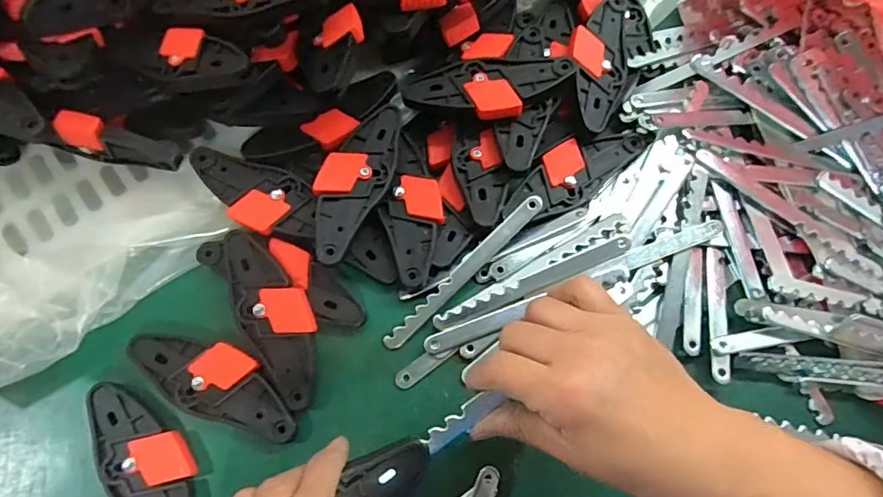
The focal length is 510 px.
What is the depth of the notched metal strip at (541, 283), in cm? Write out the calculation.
Edges: (434, 325), (630, 240)
Real span ≈ 15.0 cm
Apparent span = √((630 − 434)² + (325 − 240)²) = 214 px
Depth = focal length × real span ÷ apparent span = 510 × 15.0 ÷ 214 = 35.7 cm
